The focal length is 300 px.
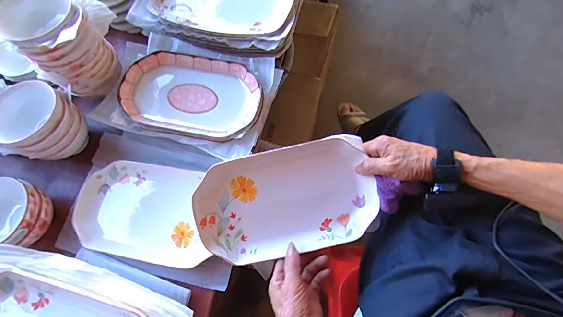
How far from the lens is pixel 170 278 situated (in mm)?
542

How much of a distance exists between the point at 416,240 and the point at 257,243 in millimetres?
252

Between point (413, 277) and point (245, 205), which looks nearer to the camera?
point (413, 277)

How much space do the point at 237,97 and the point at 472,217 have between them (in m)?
0.45

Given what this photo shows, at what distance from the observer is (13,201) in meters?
0.55

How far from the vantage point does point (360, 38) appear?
123.7cm

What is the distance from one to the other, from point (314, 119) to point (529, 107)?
3.051 feet

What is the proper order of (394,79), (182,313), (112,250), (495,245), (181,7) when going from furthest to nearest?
(394,79) → (181,7) → (112,250) → (495,245) → (182,313)

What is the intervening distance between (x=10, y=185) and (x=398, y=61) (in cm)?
126.4

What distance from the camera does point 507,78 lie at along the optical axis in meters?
1.23

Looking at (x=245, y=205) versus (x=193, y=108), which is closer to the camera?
(x=245, y=205)

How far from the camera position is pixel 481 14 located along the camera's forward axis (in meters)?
1.30

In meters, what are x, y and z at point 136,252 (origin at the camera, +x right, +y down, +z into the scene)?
(-0.263, 0.171, 0.551)

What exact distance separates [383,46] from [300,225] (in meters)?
1.00

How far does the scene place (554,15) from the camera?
4.221 feet

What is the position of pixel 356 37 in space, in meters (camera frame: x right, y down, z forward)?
(0.302, -0.489, 1.231)

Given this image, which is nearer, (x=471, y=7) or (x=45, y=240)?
(x=45, y=240)

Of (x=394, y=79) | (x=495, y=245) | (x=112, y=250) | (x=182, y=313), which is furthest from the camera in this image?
(x=394, y=79)

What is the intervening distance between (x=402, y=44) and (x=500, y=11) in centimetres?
47.2

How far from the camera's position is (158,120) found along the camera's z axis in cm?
58.8

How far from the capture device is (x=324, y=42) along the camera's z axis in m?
0.92

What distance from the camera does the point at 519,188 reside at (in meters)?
0.38

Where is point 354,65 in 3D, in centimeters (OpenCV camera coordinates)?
(29.3, -37.4, 121.7)
